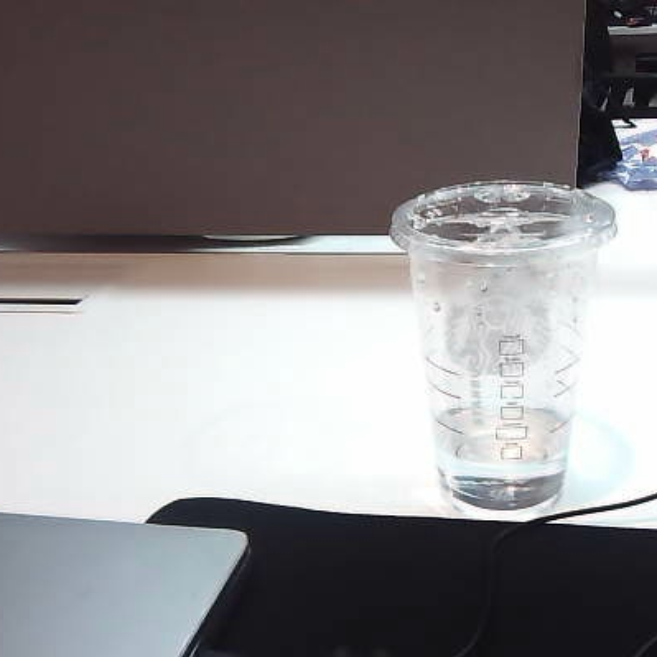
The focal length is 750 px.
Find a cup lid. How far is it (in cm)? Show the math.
Position in the image: (481, 218)
Edges: (392, 218), (613, 218)
Size in pixels = 613 - 392 = 221 px
True size ≈ 9.3 cm
Depth = focal length · true size / size in pixels = 750 · 9.3 / 221 = 31.6 cm
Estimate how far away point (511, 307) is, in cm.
30.2
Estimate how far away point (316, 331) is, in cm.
57.7
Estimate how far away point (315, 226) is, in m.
0.72
